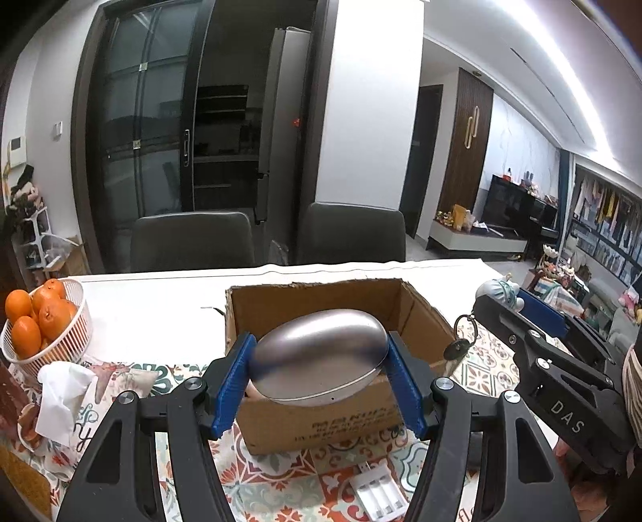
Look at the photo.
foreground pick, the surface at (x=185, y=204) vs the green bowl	no green bowl visible
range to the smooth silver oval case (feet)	0.3
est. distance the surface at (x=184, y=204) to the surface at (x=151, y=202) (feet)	0.7
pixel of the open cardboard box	(x=330, y=298)
